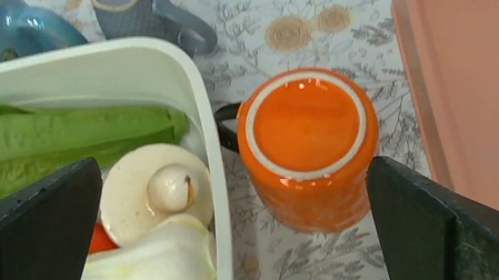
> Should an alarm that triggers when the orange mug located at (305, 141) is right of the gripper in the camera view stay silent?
no
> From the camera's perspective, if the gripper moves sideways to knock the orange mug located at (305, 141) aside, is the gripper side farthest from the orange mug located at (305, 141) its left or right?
left
